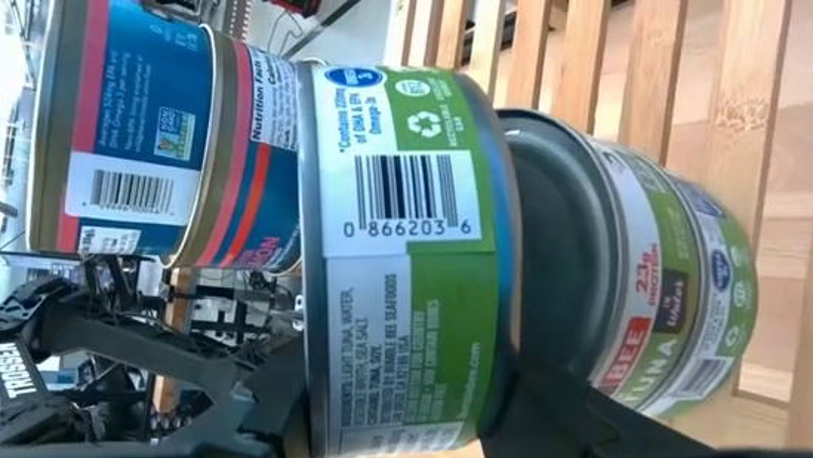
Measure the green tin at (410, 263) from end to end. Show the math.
Real size ≈ 7.0 cm
Opposite edges: (404, 68), (417, 449)
Apparent size = sqrt((417 - 404)^2 + (449 - 68)^2) = 381 px
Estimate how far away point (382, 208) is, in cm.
7.6
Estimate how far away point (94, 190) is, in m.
0.133
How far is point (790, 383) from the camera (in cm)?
12.3
